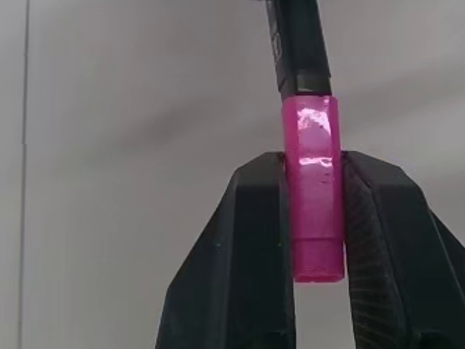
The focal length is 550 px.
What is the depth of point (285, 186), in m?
0.081
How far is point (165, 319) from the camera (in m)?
0.065
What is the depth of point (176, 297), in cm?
6.7
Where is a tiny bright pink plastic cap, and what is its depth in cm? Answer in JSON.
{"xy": [314, 189], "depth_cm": 9.2}
